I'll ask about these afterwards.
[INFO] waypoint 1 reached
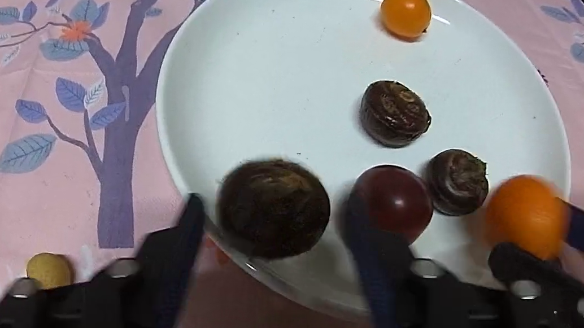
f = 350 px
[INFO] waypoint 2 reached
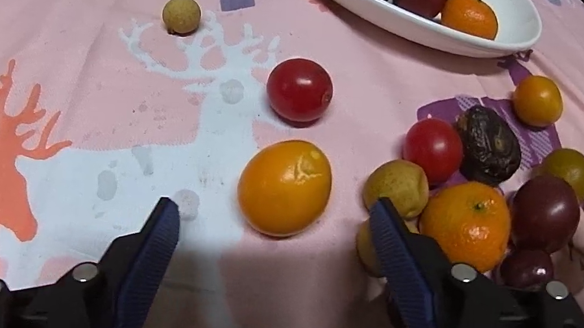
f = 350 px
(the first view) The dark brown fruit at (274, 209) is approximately 4cm in width.
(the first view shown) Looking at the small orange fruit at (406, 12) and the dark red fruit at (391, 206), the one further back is the small orange fruit.
